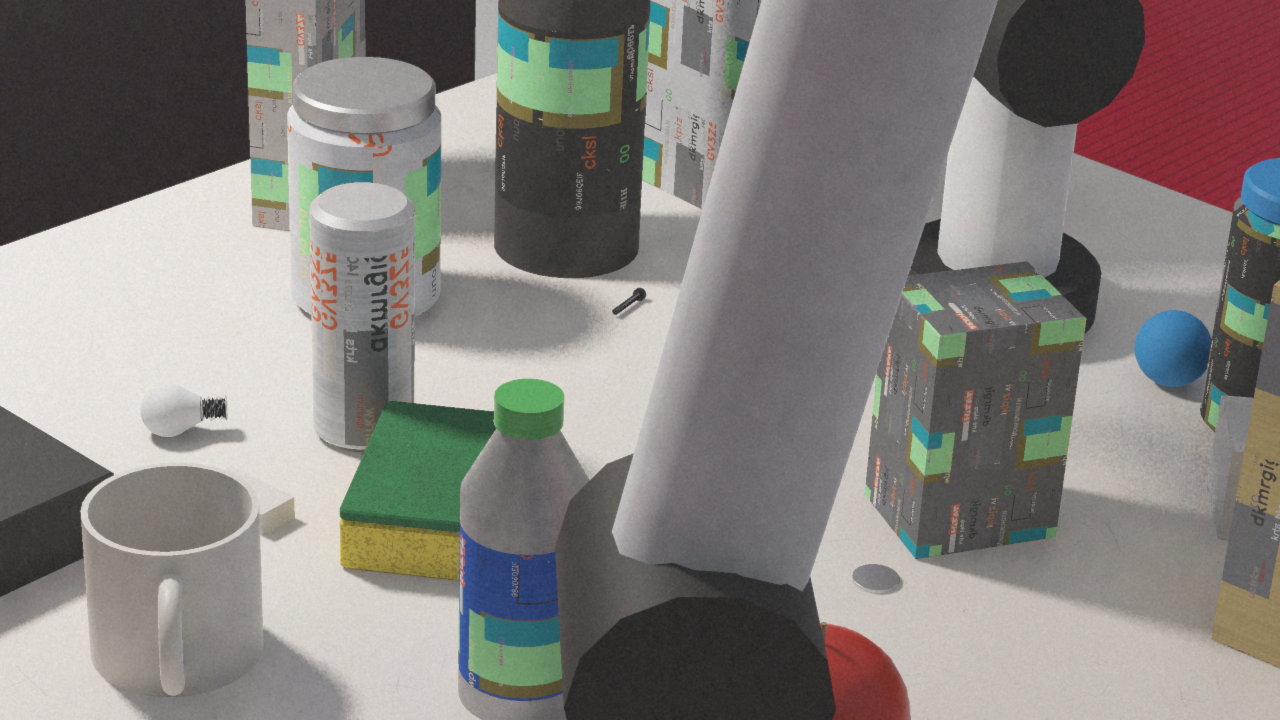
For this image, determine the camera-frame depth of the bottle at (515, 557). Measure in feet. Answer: Around 3.7 feet.
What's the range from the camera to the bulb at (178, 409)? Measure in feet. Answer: Around 4.5 feet.
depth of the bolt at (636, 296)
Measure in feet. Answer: Around 5.0 feet.
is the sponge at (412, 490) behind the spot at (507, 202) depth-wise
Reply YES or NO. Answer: NO.
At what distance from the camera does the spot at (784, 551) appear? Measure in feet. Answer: Around 3.0 feet.
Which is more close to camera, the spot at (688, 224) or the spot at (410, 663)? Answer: The spot at (410, 663).
